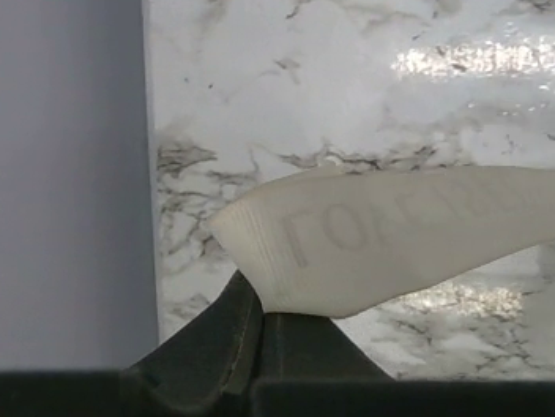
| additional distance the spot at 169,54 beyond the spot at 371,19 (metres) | 0.051 |
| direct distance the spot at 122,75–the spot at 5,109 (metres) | 0.085 |
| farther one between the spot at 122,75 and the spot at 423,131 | spot at 122,75 |
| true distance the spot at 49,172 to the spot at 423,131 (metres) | 0.199 |
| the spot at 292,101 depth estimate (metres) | 0.331 |
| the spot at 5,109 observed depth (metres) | 0.309 |
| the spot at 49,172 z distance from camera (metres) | 0.336 |
